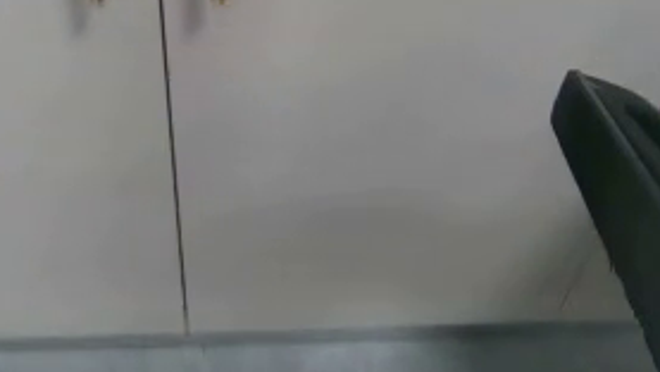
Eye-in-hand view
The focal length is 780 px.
Along the camera's viewing axis, point (239, 134) is 646 mm out.
Along the camera's viewing axis, point (34, 332) is 821 mm out.
Along the camera's viewing axis, point (256, 98) is 618 mm out.
Along the camera's viewing axis, point (5, 184) is 642 mm out.
Along the camera's viewing axis, point (465, 127) is 680 mm out.
Along the camera's viewing axis, point (296, 249) is 776 mm out.
The camera sees point (380, 182) at a depth of 718 mm.
The real-world distance between point (296, 249) and point (256, 98) is approximately 207 mm.
